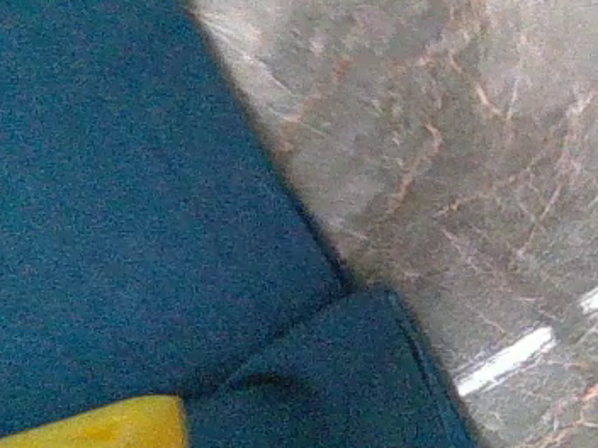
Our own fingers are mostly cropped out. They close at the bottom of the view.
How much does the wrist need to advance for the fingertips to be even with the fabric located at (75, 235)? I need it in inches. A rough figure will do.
about 2 inches
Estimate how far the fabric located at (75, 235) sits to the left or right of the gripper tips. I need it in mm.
left by 68 millimetres
